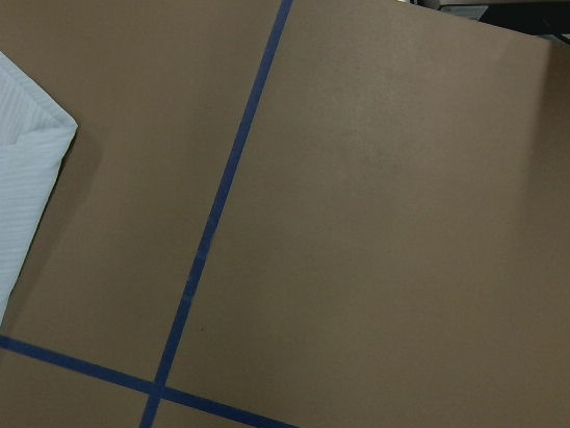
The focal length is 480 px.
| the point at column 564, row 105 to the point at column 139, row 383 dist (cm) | 45.0 |
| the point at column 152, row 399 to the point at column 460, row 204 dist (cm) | 31.1 |
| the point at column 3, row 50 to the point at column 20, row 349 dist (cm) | 27.4 |
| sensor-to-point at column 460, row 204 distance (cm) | 42.9 |
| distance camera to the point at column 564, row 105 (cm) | 44.6 |
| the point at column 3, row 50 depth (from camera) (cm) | 44.4 |
